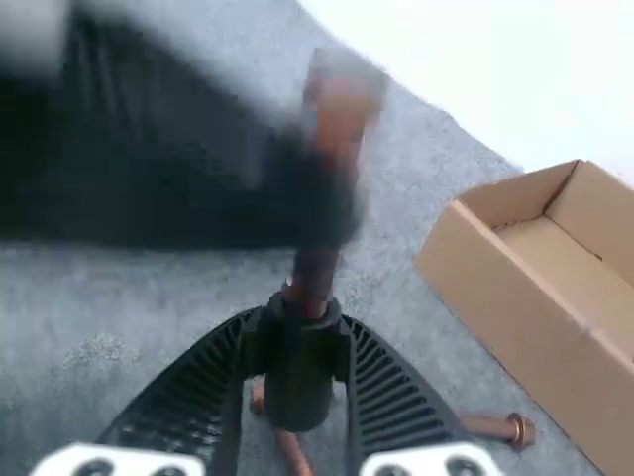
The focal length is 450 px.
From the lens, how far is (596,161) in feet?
1.443

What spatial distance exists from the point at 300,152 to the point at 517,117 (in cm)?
46.9

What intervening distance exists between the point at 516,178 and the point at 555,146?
0.150m

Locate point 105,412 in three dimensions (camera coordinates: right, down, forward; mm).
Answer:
(-109, 86, 221)

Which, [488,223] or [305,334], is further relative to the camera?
[488,223]

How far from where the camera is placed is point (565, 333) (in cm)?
25.3

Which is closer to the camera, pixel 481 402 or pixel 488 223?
pixel 481 402

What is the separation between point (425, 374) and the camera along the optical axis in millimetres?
280

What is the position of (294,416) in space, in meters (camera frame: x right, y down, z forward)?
(-0.009, 0.052, 0.131)

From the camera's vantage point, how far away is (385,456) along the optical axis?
0.243 feet

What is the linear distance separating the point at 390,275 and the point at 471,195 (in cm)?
8.2

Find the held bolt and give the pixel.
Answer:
(332, 119)

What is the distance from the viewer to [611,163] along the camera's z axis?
43.1cm

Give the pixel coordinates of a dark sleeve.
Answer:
(297, 372)

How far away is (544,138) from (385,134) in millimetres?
165

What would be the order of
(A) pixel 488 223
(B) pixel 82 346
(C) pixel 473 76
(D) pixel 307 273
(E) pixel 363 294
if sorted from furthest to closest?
(C) pixel 473 76 → (A) pixel 488 223 → (E) pixel 363 294 → (B) pixel 82 346 → (D) pixel 307 273

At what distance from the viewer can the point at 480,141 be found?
522 mm

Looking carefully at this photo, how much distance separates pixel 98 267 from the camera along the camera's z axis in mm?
278

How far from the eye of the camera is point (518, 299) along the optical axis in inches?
10.74
